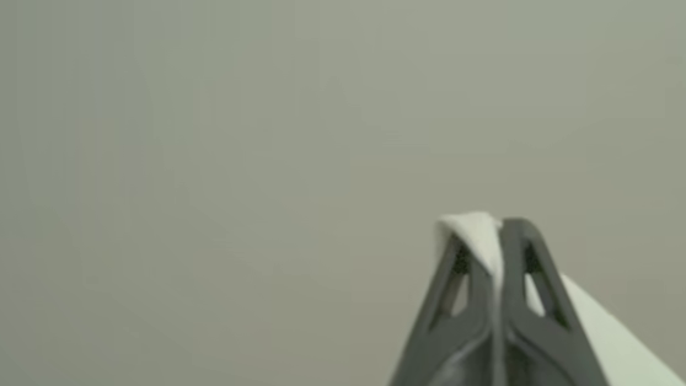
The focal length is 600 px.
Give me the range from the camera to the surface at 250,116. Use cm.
~36 cm

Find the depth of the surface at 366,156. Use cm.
~37 cm

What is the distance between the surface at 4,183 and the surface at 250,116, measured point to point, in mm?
~130 mm

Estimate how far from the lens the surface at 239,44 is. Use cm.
~36 cm

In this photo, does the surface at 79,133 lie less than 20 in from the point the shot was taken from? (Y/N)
Y

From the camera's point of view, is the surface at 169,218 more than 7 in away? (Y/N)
Y

